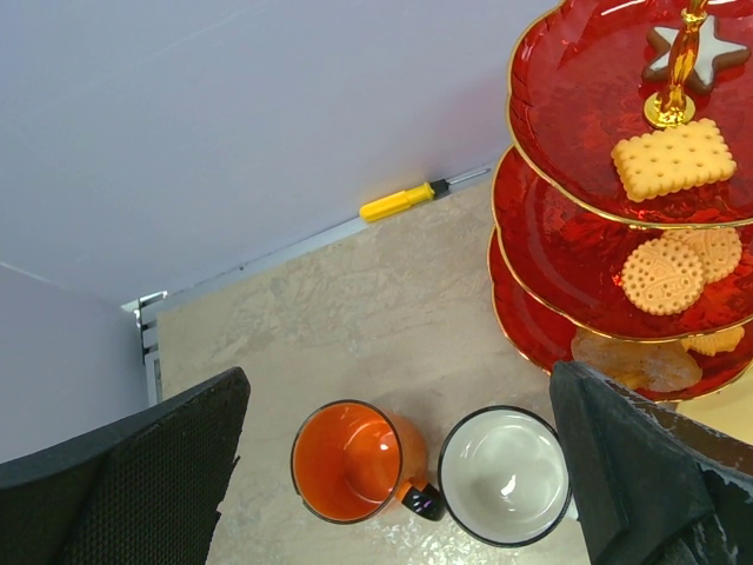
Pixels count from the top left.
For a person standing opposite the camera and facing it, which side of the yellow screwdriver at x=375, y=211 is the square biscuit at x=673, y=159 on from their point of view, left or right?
Left
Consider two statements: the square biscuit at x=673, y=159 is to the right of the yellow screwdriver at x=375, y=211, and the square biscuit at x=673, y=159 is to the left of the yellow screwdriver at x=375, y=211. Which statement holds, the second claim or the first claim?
The first claim
